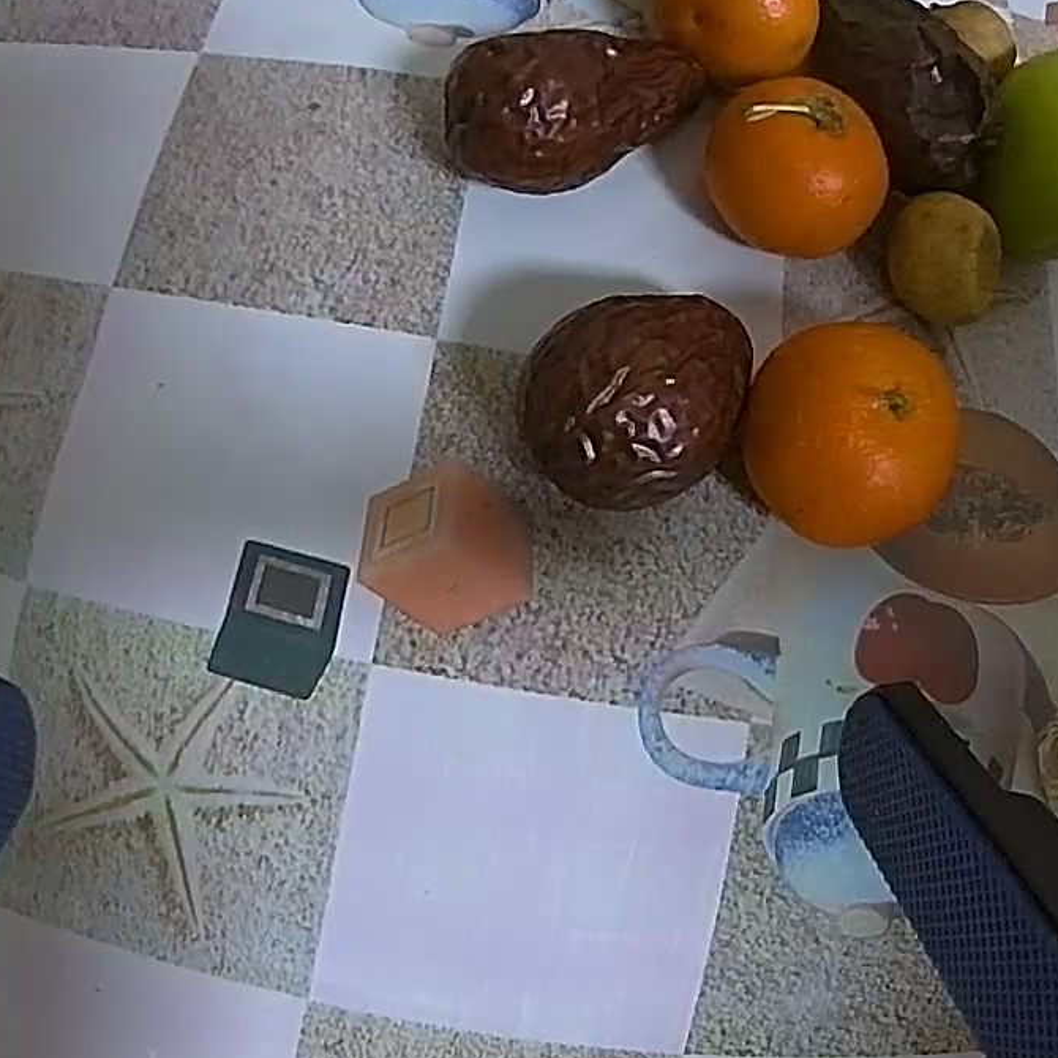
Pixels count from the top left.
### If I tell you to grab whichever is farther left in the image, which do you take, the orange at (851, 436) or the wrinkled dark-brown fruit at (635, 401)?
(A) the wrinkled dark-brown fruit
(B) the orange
(A)

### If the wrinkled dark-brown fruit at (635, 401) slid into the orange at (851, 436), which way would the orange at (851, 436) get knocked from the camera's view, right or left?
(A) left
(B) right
(B)

